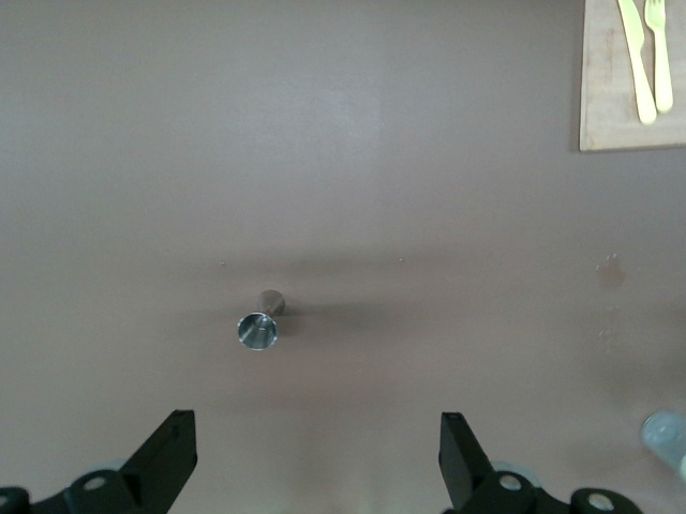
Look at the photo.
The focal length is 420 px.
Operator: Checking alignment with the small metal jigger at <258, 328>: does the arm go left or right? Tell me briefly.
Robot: Going by the photo, left.
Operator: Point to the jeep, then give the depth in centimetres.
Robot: I can't spot any jeep.
